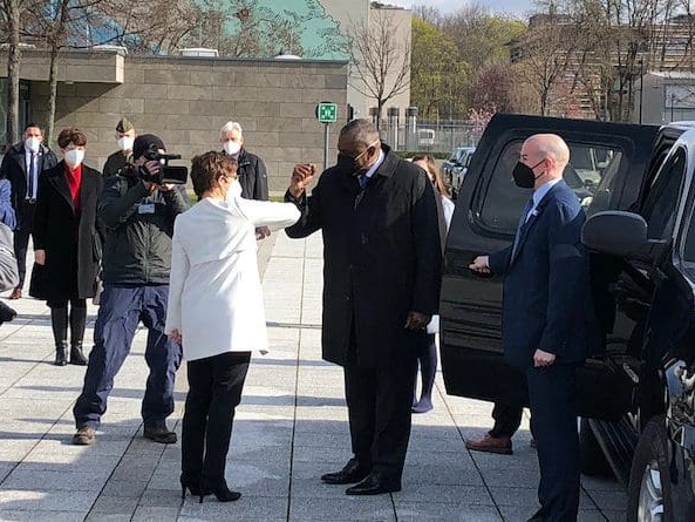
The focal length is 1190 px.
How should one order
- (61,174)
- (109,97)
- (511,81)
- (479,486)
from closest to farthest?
(479,486), (61,174), (109,97), (511,81)

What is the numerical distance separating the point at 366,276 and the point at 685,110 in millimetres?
27387

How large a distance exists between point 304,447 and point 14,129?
68.4 feet

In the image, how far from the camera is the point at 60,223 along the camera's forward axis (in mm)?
9740

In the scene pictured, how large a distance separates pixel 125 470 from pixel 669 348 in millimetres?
3524

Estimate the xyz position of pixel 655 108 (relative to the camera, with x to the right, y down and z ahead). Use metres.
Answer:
(5.70, -2.82, 22.13)

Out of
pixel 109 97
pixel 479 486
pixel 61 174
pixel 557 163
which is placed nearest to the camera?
pixel 557 163

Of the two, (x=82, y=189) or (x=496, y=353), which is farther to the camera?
(x=82, y=189)

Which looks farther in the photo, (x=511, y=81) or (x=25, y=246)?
(x=511, y=81)

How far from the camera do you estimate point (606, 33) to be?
43.1m

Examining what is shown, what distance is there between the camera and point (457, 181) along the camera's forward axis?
132ft

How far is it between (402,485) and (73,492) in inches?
72.7

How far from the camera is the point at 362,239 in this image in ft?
21.4

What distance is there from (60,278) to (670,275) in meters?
6.17

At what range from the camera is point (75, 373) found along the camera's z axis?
31.9ft

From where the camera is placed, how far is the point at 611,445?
6230 mm

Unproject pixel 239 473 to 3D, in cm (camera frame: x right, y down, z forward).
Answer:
(-63, 124, 693)

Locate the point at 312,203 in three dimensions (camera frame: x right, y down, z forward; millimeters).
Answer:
(-204, -333, 6872)

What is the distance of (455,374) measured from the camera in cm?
646

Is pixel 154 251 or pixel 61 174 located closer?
pixel 154 251

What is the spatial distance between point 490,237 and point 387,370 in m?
0.92

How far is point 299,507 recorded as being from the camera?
629 centimetres

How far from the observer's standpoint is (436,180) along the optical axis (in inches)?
343
